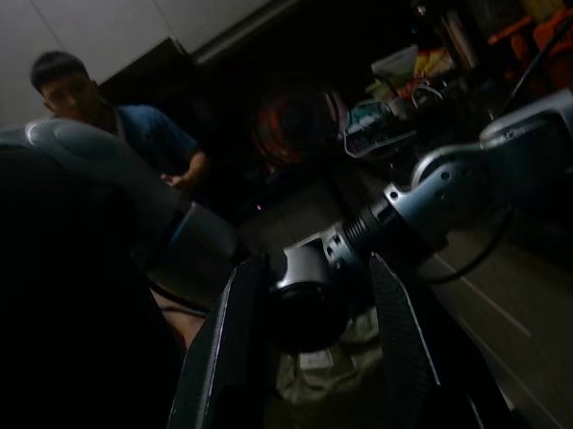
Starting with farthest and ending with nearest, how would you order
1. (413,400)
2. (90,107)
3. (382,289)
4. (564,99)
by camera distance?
(90,107) → (564,99) → (382,289) → (413,400)

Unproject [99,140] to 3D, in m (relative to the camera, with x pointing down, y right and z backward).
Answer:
(-0.054, -0.136, -0.283)

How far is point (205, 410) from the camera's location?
64 mm

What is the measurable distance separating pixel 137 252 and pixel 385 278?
23.4cm

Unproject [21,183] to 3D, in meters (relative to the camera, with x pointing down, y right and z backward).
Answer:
(-0.020, -0.168, -0.247)

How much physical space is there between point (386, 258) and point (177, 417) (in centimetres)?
6.5

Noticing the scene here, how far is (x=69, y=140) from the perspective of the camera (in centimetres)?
27.3

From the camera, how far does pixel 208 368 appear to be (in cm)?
7.1

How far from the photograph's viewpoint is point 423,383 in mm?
71

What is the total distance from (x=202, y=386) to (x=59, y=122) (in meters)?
0.283

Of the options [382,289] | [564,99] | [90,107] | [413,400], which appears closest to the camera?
[413,400]

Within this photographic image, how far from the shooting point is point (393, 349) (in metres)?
0.088

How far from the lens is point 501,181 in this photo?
24.5 cm

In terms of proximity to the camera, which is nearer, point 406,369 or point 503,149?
point 406,369

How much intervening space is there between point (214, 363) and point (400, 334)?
4.0 cm

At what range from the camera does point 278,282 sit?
0.239 m

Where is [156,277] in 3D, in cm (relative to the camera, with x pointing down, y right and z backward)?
(4.9, -10.0, -29.9)

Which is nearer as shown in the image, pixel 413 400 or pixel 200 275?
pixel 413 400

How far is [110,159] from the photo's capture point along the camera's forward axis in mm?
284

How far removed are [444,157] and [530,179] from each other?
5.3 centimetres

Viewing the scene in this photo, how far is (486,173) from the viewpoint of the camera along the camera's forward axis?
0.245 meters

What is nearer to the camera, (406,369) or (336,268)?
(406,369)
